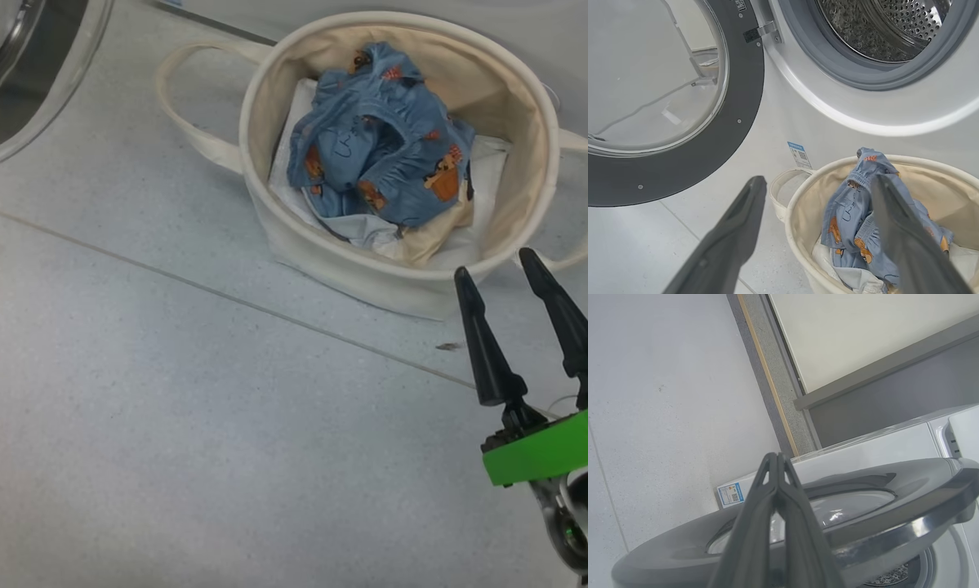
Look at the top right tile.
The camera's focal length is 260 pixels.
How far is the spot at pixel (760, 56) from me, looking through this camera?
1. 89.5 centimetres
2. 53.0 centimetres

2

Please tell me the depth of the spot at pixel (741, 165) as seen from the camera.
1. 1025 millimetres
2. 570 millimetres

1

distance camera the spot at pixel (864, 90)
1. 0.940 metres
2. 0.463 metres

2

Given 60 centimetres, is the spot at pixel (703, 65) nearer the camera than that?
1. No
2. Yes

2

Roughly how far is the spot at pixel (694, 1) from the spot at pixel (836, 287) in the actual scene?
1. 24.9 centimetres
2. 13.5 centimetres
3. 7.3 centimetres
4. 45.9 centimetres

4

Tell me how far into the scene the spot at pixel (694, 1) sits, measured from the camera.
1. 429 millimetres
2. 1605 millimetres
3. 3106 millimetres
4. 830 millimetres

1

